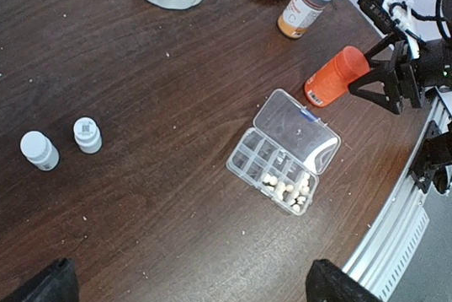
Ignoring sideways offset, the orange bottle @ [327, 83] is ahead of the fingertips along the gripper's axis by 32.0 cm.
Compared with the fingertips, the orange bottle @ [327, 83] sits off to the side by 20.0 cm right.
